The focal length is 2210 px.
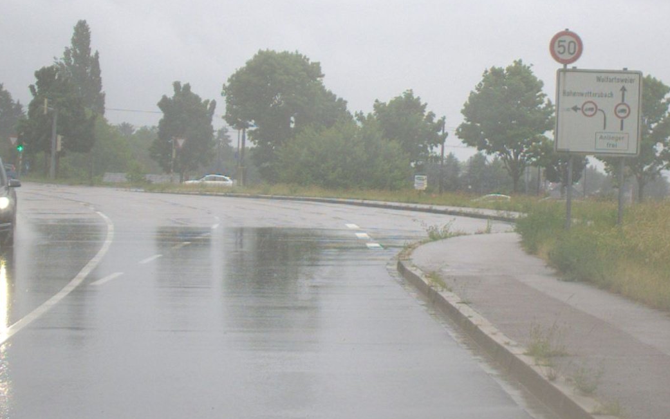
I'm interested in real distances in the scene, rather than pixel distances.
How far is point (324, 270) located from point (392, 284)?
1262mm

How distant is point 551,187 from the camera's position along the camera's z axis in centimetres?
3916

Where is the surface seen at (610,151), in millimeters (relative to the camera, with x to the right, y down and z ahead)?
(4871, -1016, 39094)

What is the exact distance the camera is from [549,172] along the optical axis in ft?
129

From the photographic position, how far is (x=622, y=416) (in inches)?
485

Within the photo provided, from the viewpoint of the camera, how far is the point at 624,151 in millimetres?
39059

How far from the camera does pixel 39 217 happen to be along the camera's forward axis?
39292mm

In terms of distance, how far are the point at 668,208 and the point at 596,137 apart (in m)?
1.77

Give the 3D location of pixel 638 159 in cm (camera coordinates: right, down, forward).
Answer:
(536, -89, 3904)

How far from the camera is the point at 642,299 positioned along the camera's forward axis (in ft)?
77.6

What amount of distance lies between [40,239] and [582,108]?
1045 cm

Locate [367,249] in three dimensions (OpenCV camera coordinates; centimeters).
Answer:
(58, 71, 3949)

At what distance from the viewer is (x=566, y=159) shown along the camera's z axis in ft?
129

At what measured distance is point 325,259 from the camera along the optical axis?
39369 mm

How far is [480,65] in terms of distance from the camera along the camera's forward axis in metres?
39.4
